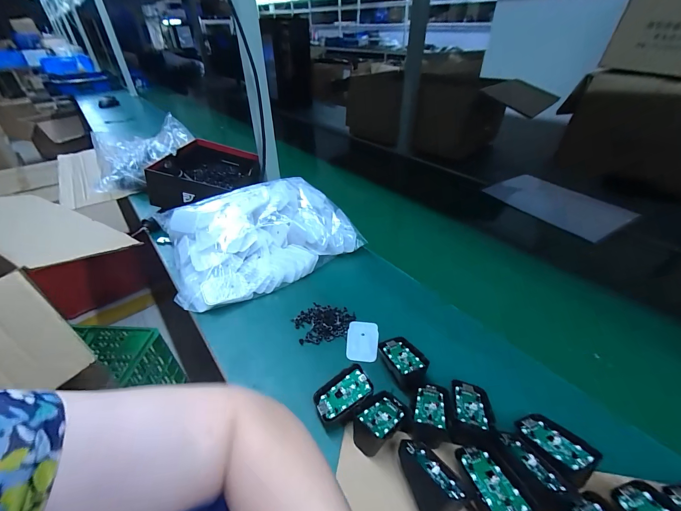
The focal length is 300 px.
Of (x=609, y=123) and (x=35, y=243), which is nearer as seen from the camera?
(x=35, y=243)

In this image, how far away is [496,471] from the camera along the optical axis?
0.961 feet

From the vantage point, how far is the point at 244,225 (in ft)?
1.803

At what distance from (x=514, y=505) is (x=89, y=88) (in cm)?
297.3

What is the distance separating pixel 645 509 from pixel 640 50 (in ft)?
4.278

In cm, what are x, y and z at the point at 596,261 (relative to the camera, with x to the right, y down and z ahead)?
(96.5, 2.3, 113.1)

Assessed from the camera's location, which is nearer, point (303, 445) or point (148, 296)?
point (303, 445)

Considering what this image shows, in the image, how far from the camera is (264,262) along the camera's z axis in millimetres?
557

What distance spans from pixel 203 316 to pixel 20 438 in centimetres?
33.7

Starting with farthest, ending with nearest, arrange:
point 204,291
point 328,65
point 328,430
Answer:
point 328,65 → point 204,291 → point 328,430

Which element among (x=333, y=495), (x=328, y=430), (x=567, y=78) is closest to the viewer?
(x=333, y=495)

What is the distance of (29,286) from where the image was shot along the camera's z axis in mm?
454

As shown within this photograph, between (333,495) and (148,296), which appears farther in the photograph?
(148,296)

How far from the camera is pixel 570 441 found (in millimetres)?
314

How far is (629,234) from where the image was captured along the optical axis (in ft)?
3.490

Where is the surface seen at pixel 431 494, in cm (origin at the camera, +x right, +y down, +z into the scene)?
(8.2, 21.7, 27.3)

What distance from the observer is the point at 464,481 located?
29.4cm

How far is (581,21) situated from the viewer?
1296 millimetres

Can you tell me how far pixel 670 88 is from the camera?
96.6 centimetres

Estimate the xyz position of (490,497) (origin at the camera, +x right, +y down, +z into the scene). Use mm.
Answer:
(136, 221, 274)

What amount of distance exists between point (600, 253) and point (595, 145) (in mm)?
460

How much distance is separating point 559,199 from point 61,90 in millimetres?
2911

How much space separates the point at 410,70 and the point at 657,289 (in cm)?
115.6
